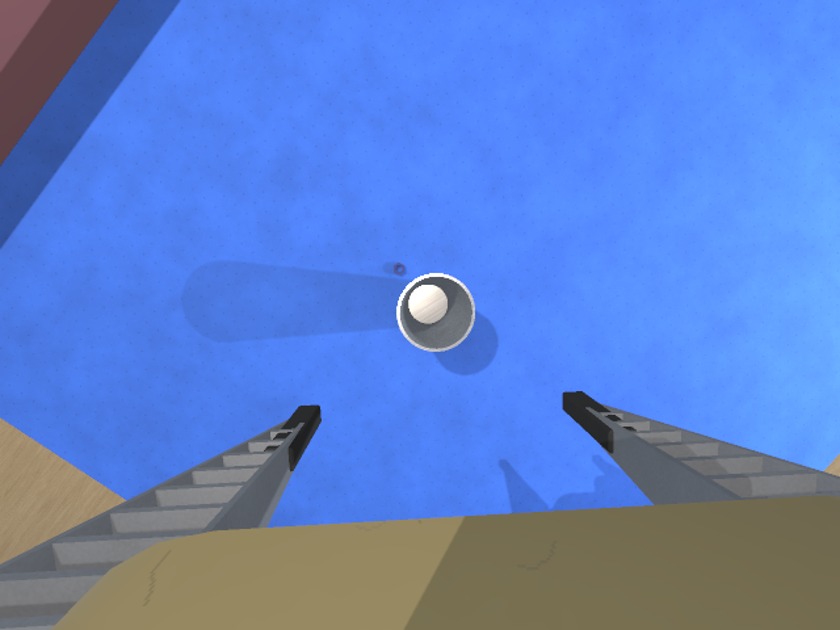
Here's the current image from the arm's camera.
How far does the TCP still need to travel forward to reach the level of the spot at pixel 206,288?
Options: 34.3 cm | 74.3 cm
34.3 cm
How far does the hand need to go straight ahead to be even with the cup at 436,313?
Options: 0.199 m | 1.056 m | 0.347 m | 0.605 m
0.347 m
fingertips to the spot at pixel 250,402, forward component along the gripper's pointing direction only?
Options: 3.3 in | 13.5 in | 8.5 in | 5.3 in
13.5 in
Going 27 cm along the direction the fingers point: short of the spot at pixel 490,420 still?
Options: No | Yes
Yes
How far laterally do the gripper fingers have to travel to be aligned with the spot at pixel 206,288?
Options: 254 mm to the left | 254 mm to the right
254 mm to the left
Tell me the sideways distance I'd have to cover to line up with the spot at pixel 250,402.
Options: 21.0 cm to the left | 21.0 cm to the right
21.0 cm to the left
